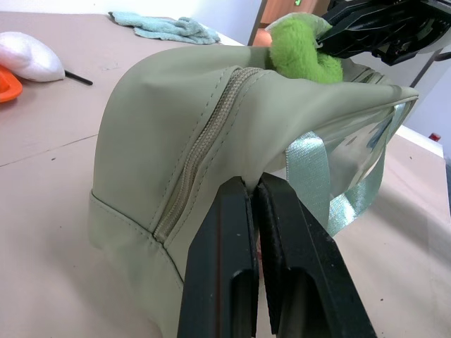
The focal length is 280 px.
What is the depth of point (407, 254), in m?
0.300
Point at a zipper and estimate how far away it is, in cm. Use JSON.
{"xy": [208, 135], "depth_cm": 11.6}
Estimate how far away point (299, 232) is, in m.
0.066
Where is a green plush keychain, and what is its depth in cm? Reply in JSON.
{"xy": [297, 59], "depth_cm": 14.9}
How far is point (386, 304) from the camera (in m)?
0.238
